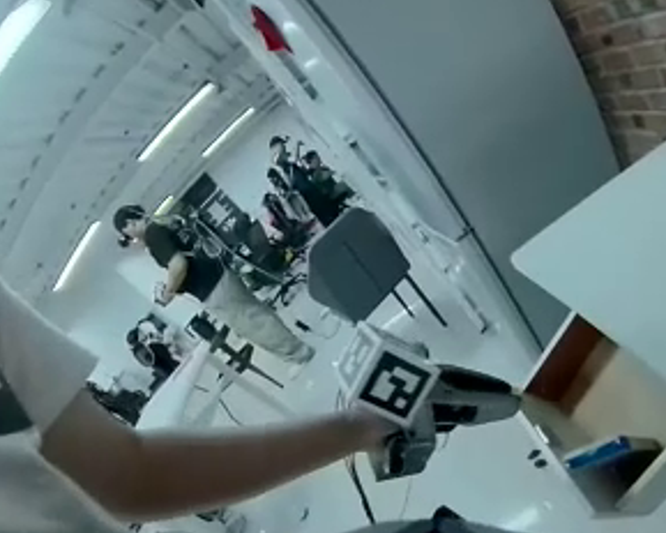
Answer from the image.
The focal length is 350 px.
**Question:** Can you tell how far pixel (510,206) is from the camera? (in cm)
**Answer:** approximately 85.0 cm

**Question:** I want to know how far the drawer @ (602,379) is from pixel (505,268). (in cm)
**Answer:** approximately 46.3 cm

